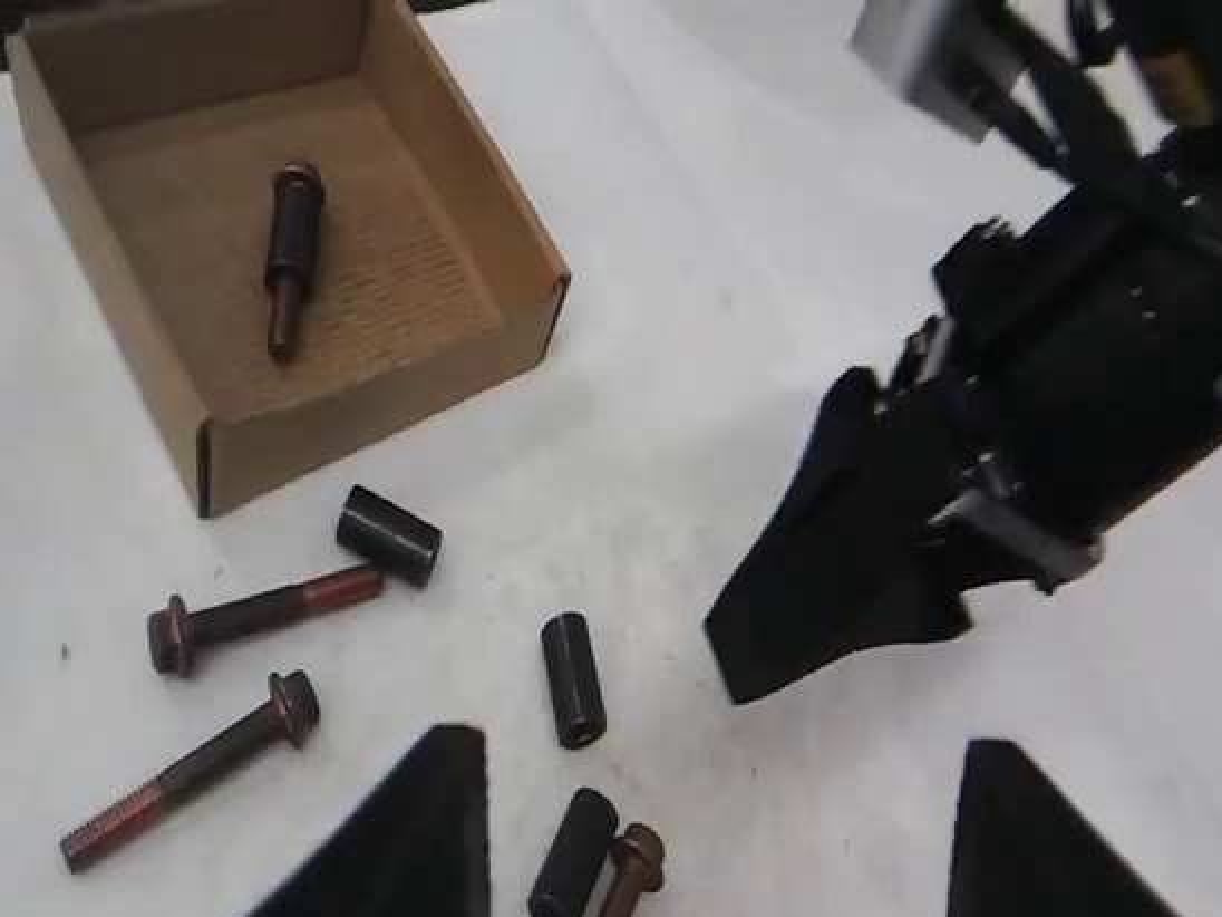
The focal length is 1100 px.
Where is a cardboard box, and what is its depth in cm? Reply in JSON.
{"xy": [161, 110], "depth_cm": 40.7}
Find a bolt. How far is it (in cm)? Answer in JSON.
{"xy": [291, 715], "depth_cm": 30.2}
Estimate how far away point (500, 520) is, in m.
0.37
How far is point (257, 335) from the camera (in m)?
0.37
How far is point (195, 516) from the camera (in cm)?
33.4
